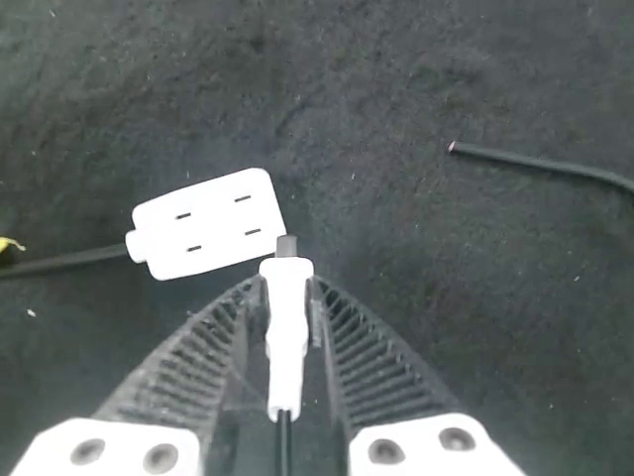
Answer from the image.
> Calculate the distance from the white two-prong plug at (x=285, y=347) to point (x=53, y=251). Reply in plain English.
Measured point to point, the white two-prong plug at (x=285, y=347) and point (x=53, y=251) are 110 mm apart.
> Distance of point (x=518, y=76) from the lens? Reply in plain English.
The distance from the camera to point (x=518, y=76) comes out to 181 mm.
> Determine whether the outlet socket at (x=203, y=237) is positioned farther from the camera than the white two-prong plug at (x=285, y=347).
Yes
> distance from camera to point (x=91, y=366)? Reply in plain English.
The distance from the camera to point (x=91, y=366) comes out to 172 mm.
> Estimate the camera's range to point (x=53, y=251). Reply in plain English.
From the viewpoint of this photo, point (x=53, y=251) is 175 mm away.
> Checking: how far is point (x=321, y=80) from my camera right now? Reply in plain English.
Point (x=321, y=80) has a depth from the camera of 180 mm.
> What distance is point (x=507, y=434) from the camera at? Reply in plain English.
Point (x=507, y=434) sits 172 mm from the camera.
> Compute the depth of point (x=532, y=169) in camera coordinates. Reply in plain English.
In this image, the depth of point (x=532, y=169) is roughly 179 mm.
